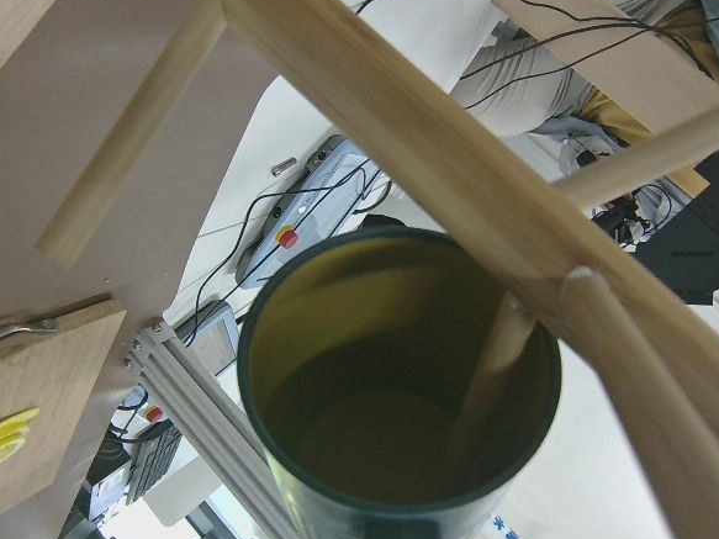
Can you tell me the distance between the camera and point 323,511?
0.117 meters

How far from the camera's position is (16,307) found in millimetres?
403

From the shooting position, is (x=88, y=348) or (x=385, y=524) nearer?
(x=385, y=524)

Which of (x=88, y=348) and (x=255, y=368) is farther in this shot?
(x=88, y=348)

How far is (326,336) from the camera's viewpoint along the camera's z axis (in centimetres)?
17.4

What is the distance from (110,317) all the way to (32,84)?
23.7cm

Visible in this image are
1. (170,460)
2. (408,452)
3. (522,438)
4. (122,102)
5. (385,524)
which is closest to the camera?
(385,524)

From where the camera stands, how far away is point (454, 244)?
150 mm

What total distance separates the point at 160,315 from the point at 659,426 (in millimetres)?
554

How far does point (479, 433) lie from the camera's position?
0.162m

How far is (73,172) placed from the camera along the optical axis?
13.65 inches

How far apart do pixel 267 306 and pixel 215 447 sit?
445 millimetres

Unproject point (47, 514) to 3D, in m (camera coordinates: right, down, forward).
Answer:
(-0.438, 0.345, 0.793)

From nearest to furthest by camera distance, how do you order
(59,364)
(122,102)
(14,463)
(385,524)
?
(385,524) < (122,102) < (59,364) < (14,463)

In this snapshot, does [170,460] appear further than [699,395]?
Yes

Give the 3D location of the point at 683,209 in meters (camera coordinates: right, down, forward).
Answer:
(0.472, -0.088, 0.839)

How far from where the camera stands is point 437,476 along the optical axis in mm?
180

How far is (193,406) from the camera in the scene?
55.2cm

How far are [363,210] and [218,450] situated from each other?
2.246ft

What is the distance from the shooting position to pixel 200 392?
0.556m

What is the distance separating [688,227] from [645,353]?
2.850 feet

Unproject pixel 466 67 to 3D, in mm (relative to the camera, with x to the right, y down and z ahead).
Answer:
(193, -364, 1040)

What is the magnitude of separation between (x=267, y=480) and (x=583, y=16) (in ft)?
2.498
